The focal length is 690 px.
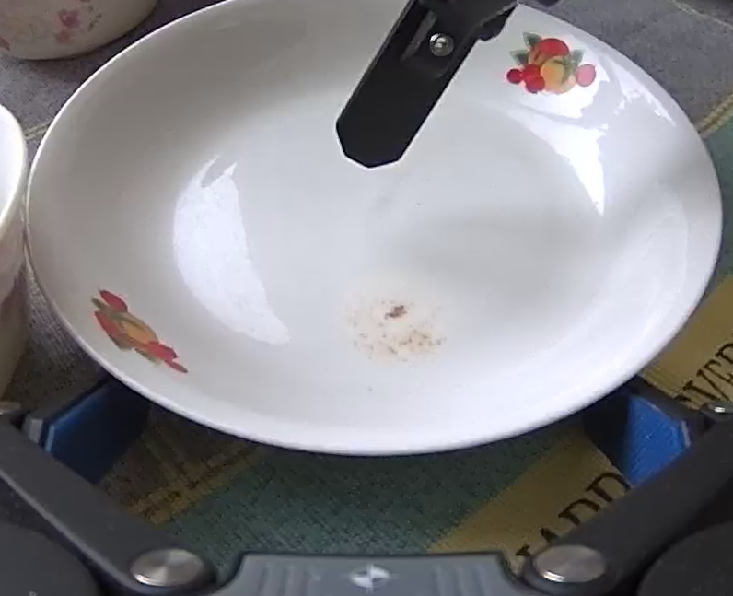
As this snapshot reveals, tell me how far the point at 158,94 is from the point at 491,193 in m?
0.106

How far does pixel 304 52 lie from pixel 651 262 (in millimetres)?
135

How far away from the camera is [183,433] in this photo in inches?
5.88

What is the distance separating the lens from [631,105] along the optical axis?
0.189 metres

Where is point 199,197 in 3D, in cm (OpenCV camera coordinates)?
(-4.8, -2.8, 18.9)

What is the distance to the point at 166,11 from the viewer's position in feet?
0.917

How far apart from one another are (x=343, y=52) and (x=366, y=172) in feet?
0.177

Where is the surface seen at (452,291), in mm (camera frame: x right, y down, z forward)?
(21, -1, 170)

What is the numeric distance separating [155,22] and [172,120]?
10.5 cm

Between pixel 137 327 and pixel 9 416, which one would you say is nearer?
pixel 9 416

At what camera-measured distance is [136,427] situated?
0.135 m

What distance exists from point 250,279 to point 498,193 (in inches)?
2.96

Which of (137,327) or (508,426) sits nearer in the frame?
(508,426)

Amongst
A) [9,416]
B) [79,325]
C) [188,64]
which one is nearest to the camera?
[9,416]

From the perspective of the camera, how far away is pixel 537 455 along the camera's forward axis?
146mm

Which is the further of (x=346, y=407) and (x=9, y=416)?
(x=346, y=407)

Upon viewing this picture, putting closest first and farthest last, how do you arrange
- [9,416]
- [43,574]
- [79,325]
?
[43,574] → [9,416] → [79,325]

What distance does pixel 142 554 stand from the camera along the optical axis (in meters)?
0.064

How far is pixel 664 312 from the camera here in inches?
5.29

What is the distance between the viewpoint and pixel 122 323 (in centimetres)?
14.3

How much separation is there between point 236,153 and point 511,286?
9.2 cm

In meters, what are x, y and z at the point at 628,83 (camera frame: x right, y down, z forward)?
(0.080, -0.064, 0.191)

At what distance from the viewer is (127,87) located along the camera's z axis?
19.2 cm
